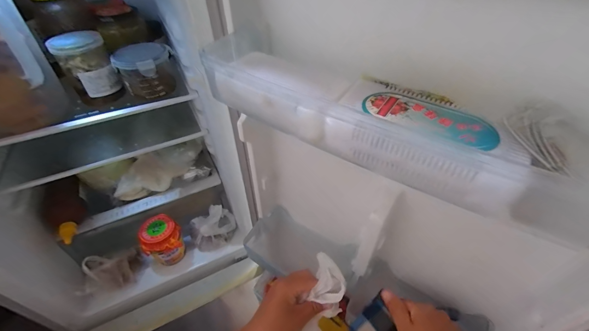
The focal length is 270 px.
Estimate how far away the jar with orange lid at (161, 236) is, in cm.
72.9
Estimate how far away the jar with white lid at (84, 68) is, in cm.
51.4
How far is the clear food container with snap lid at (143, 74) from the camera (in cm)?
54.6
